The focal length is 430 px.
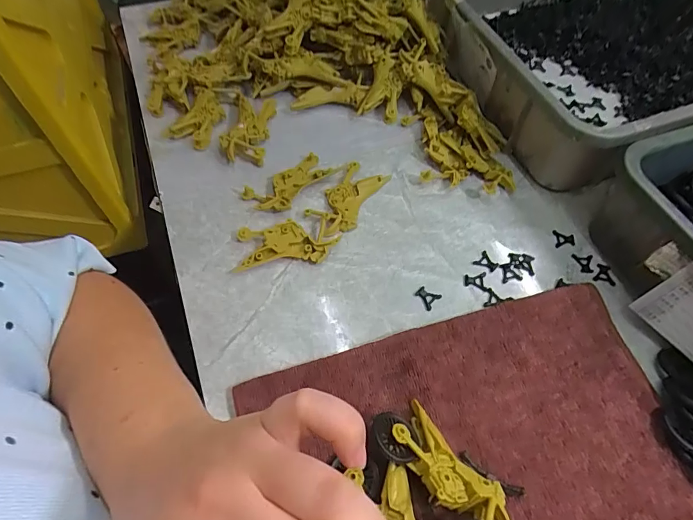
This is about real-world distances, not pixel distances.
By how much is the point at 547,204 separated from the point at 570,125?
0.318ft

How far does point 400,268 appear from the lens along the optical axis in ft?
1.40

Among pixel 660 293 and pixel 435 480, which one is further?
pixel 660 293

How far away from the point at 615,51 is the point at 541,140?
0.27 metres

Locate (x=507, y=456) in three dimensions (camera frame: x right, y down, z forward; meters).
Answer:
(0.124, 0.151, 0.331)

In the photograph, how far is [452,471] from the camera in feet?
0.99

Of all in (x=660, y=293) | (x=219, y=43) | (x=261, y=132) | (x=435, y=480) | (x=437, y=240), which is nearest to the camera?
(x=435, y=480)

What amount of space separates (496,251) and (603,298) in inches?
4.14

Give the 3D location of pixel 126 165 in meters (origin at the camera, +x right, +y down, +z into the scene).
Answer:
(-0.327, -0.140, 0.639)

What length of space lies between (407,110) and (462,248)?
202 millimetres

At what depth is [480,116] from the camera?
49.2 cm

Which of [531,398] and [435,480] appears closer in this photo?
[435,480]

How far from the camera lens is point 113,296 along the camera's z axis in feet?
1.00

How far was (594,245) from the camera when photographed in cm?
44.7

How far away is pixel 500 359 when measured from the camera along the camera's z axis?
371 mm

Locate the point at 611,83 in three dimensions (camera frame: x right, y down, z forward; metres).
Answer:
(0.351, -0.234, 0.569)

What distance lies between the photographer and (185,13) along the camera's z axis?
0.67m

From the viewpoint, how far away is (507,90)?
471 millimetres

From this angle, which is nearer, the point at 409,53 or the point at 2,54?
the point at 2,54

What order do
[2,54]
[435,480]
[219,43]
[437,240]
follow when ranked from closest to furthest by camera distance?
[435,480], [2,54], [437,240], [219,43]

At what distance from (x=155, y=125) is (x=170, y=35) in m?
0.17

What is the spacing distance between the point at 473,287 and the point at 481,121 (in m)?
0.20

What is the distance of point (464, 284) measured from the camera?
0.42m
